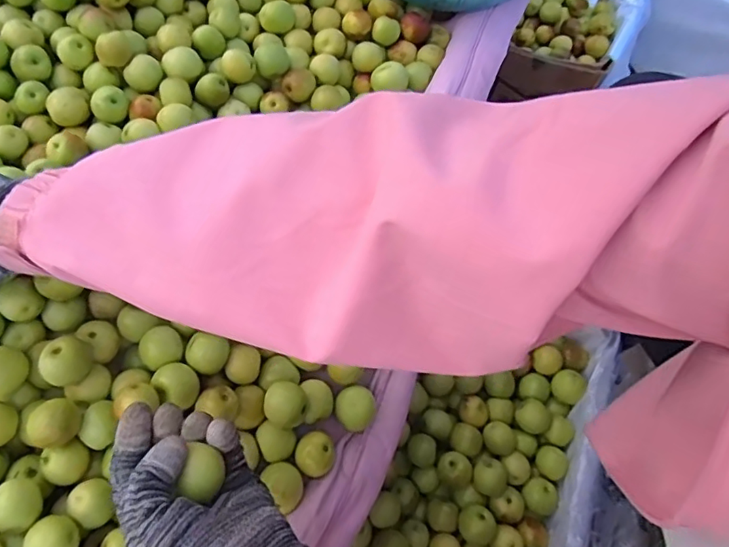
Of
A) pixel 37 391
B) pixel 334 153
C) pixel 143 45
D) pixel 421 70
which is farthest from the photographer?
pixel 421 70

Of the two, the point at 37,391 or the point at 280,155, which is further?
the point at 37,391

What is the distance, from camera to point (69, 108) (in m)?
0.449

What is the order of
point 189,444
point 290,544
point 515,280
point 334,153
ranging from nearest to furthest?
point 515,280, point 334,153, point 290,544, point 189,444

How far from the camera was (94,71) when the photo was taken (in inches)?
18.12

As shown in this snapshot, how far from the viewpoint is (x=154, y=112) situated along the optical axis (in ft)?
1.515

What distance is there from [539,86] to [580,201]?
0.808m

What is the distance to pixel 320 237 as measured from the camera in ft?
0.832

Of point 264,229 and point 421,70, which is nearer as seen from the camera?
point 264,229

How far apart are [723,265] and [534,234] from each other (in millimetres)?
58

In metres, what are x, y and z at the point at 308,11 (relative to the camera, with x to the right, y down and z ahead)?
(-0.062, -0.290, 0.560)

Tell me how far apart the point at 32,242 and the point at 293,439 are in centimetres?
24.0

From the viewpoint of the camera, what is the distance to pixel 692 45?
40.13 inches

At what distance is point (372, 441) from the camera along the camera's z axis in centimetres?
45.5

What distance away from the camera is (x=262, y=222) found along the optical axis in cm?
25.7

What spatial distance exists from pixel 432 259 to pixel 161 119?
13.29 inches

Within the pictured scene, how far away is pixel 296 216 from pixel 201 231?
49 mm

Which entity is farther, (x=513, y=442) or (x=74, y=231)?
(x=513, y=442)

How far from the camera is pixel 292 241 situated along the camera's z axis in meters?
0.256

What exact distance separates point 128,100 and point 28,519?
344 mm

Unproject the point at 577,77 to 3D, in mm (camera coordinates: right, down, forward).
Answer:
(350, -329, 893)

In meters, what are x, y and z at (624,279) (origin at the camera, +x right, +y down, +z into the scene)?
(0.093, 0.001, 0.205)

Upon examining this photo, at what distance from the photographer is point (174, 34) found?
0.490 metres
